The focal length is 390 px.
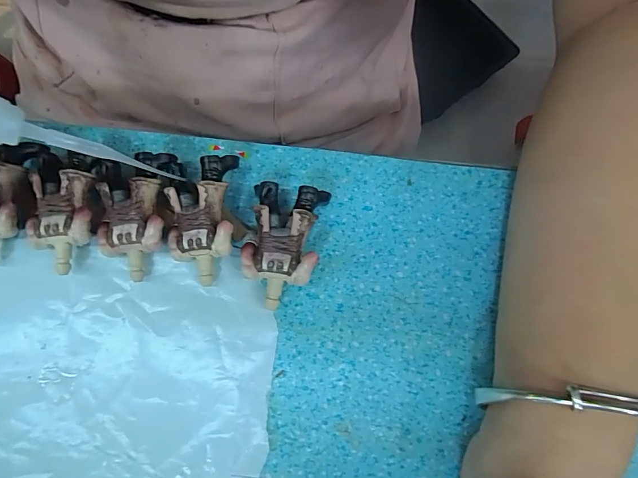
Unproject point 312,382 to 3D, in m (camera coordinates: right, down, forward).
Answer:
(-0.004, 0.069, 0.188)

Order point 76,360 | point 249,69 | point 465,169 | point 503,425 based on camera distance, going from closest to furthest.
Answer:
point 503,425, point 76,360, point 465,169, point 249,69

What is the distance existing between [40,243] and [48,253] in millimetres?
13

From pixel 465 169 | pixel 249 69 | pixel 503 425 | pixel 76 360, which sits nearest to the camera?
pixel 503 425

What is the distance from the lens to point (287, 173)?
8.26 inches

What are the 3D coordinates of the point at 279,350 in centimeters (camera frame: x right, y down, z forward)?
(-2.0, 5.4, 18.8)

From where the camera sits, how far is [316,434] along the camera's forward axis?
7.19 inches

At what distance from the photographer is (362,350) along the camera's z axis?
7.56 inches

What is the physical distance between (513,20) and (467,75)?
19.6 centimetres

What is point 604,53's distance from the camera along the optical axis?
18.7 cm

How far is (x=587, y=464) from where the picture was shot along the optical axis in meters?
0.137

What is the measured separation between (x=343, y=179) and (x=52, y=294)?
0.159m

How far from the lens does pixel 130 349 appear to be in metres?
0.181

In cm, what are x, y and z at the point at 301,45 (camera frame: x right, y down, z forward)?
(-1.4, -14.8, 29.8)

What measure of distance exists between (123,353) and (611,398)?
7.77 inches

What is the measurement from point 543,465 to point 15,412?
21.6 cm

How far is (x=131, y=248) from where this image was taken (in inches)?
7.02

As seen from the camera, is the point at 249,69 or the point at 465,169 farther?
the point at 249,69

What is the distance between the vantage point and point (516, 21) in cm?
104.0

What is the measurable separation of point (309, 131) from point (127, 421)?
0.865 feet

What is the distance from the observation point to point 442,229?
21.1cm

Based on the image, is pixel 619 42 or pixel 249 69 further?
pixel 249 69

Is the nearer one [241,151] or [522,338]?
[522,338]
